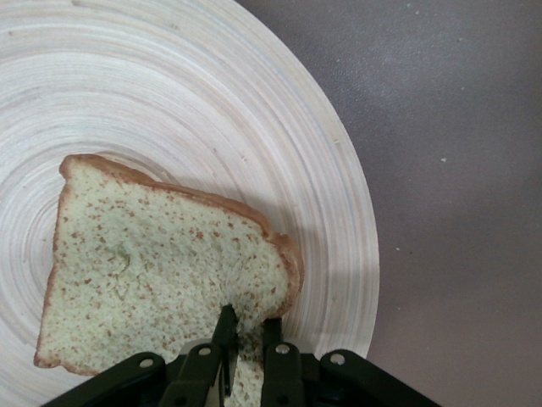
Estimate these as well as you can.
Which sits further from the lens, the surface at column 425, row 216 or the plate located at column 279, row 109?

The surface at column 425, row 216.

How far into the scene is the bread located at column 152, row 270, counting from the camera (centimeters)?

~15.3 cm.

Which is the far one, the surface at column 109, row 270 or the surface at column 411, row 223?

The surface at column 411, row 223.

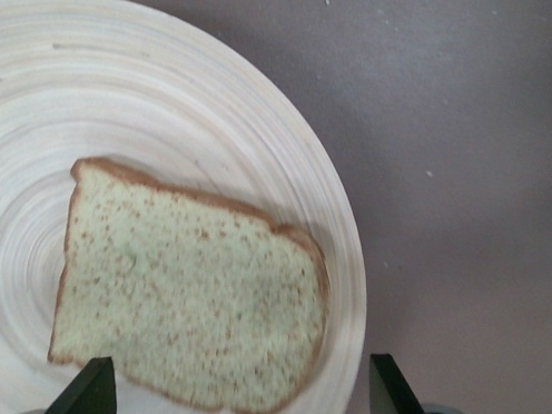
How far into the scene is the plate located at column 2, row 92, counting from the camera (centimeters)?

~20.4 cm.

